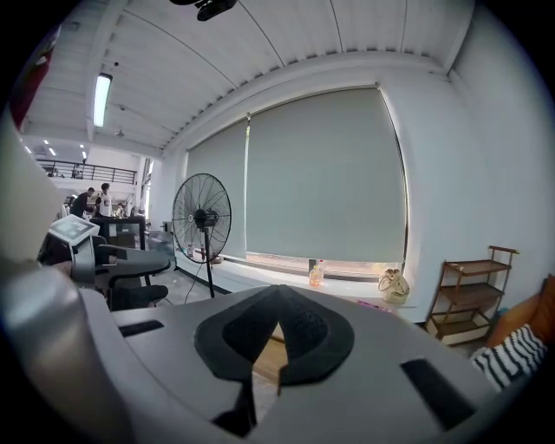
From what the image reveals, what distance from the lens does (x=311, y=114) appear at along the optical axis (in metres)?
1.244

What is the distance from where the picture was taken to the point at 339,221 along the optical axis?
1.166 meters

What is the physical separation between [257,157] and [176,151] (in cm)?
229.7

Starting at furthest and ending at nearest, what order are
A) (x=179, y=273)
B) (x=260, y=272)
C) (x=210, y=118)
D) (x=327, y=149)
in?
(x=179, y=273) > (x=210, y=118) > (x=260, y=272) > (x=327, y=149)

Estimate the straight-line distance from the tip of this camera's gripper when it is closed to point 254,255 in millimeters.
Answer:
1606

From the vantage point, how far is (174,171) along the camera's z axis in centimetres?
222.4

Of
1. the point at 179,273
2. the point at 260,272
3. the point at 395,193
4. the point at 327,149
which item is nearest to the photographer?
the point at 395,193

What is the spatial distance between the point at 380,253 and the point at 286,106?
2000 mm

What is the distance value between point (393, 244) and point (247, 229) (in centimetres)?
157.5

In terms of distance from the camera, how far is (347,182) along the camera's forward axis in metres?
1.129

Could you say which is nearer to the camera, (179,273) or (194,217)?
(194,217)

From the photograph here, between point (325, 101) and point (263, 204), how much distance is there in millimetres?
1437

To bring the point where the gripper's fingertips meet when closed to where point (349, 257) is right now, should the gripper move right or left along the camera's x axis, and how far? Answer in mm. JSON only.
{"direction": "right", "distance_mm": 651}

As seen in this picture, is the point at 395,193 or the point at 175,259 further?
the point at 175,259

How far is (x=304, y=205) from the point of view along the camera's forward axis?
51.35 inches

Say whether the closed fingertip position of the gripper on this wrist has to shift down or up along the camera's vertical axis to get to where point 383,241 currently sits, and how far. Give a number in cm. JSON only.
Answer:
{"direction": "down", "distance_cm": 14.0}

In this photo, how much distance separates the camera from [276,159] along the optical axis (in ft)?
4.700

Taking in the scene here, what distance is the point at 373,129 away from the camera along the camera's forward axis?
0.990 m

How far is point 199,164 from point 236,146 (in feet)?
3.123

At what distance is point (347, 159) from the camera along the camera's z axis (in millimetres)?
1121

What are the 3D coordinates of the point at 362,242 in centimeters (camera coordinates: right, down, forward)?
(75.4, 20.4, 107.8)

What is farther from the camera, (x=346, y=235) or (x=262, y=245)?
(x=262, y=245)

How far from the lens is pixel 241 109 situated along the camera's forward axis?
1.516 m

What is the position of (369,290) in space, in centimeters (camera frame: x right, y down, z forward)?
(78.5, 62.4, 93.9)

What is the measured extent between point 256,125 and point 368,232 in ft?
6.206

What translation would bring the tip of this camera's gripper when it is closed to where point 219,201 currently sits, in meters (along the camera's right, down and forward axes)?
(-0.501, -0.208, 0.920)

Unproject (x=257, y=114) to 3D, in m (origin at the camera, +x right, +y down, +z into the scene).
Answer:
(-0.324, -1.502, 1.553)
